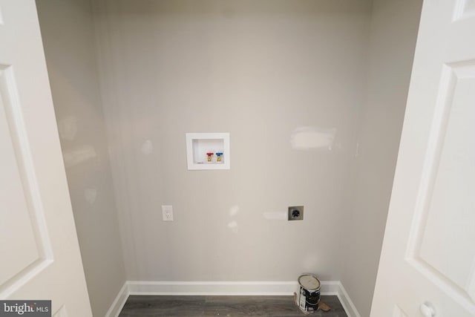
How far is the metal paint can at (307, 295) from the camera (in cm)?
157.7
